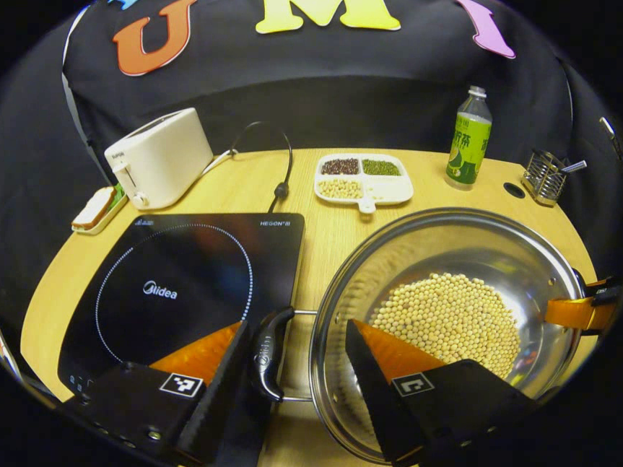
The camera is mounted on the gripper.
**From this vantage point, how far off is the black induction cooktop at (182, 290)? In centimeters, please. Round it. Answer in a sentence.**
The black induction cooktop at (182, 290) sits about 18cm away.

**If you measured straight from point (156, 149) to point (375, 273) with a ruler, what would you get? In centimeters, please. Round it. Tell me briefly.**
Best guess: 37cm.

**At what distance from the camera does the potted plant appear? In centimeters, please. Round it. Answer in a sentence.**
I don't see the potted plant anywhere in the frame.

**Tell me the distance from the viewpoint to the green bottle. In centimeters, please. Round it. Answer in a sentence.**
I'd estimate 25cm.

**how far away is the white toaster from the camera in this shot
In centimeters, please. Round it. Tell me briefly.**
30cm or so.

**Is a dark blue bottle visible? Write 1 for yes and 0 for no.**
0

